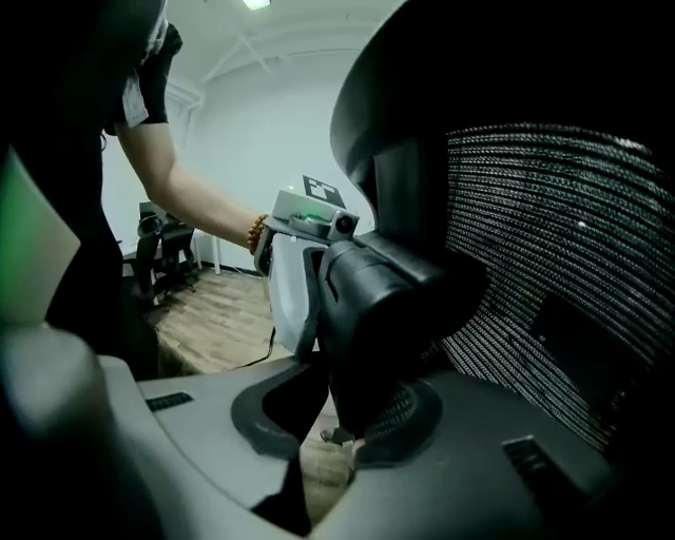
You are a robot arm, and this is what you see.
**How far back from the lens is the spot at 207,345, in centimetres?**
Its depth is about 112.3 cm.

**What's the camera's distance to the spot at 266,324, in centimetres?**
It's roughly 152.4 cm from the lens.

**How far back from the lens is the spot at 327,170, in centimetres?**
It's roughly 182.3 cm from the lens.

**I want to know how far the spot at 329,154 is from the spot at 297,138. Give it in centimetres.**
Approximately 48.9 cm.

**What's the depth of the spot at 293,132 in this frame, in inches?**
Looks like 65.6 in.

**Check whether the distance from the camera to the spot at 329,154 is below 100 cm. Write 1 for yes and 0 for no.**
0

